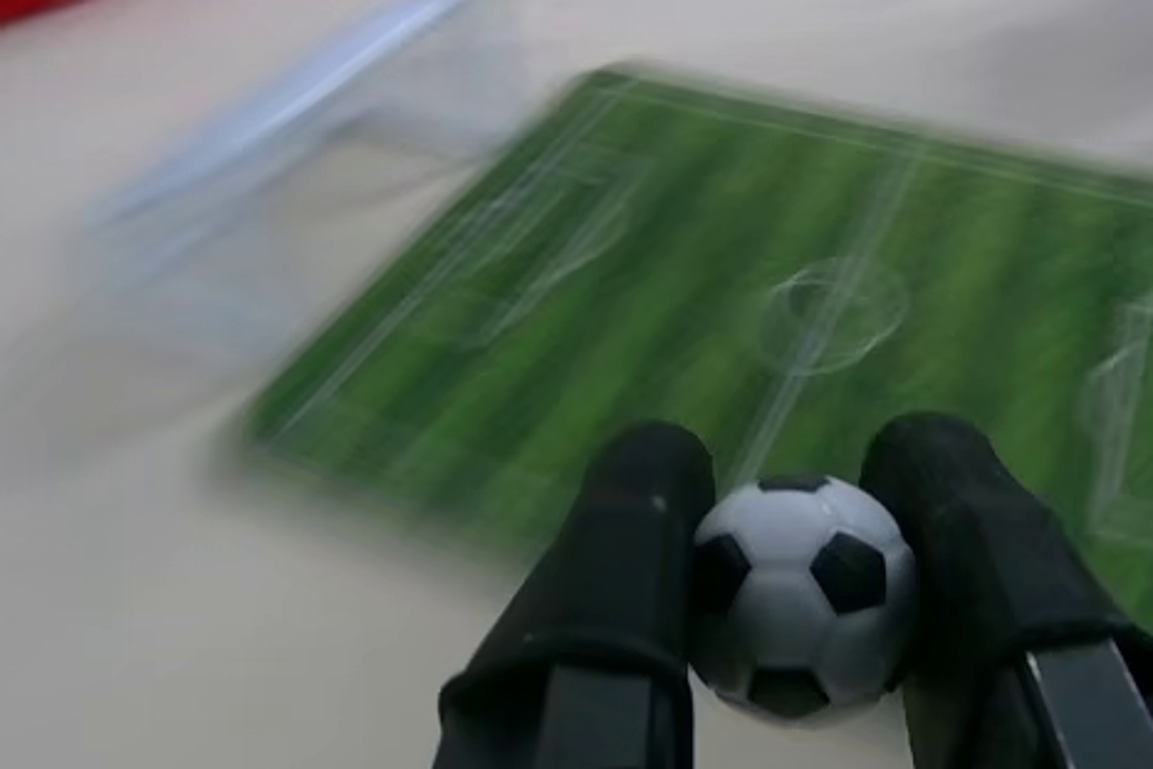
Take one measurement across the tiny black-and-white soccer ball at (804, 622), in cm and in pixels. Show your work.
Physical size ≈ 2.0 cm
Edges: (804, 480), (804, 718)
Size in pixels = 718 − 480 = 238 px
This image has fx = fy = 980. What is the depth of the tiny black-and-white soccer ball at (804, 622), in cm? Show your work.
Depth = focal length × physical size / size in pixels = 980 × 2.0 / 238 = 8.2 cm
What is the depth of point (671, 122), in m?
0.331
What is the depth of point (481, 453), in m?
0.229
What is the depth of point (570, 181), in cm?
30.8
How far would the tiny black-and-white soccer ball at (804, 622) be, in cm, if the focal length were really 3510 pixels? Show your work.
Depth = focal length × physical size / size in pixels = 3510 × 2.0 / 238 = 29.5 cm
